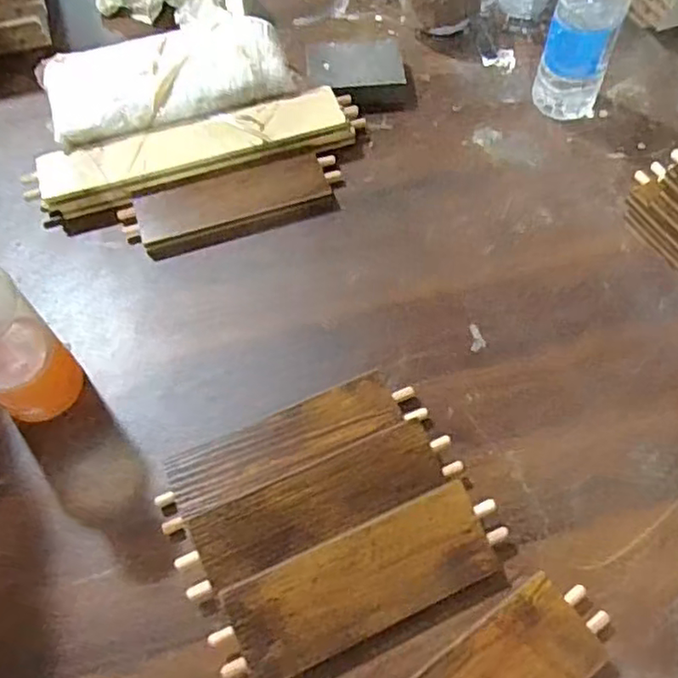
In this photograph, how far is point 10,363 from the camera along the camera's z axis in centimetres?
43.2

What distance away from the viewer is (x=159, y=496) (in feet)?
1.477

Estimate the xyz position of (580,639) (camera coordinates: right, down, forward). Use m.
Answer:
(0.155, 0.192, 0.401)

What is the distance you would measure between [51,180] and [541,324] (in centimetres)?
44.4

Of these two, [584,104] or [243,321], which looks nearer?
[243,321]

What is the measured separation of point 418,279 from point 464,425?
0.135m

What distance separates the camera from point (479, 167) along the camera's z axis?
60.8cm

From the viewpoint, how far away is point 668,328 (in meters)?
0.521

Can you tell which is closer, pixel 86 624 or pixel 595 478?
pixel 86 624

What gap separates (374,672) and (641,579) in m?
0.195

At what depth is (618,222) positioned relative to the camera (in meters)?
0.577

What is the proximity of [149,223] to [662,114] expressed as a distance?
516 millimetres

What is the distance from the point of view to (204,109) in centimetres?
59.9

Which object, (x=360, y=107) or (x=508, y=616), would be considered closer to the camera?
(x=508, y=616)

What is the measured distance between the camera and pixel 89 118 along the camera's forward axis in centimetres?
57.2

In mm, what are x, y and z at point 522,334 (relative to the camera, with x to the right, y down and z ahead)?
(152, -4, 523)

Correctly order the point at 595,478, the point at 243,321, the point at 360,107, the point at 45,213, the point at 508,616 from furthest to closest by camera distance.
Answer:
the point at 360,107
the point at 45,213
the point at 243,321
the point at 595,478
the point at 508,616

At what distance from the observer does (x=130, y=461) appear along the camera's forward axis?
475 millimetres

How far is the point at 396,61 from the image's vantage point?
64.7cm

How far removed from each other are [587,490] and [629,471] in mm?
36

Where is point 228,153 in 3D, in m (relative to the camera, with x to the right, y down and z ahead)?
(-0.101, -0.171, 0.587)

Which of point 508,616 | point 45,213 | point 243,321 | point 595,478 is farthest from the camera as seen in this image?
point 45,213

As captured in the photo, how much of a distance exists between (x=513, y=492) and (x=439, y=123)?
14.77 inches
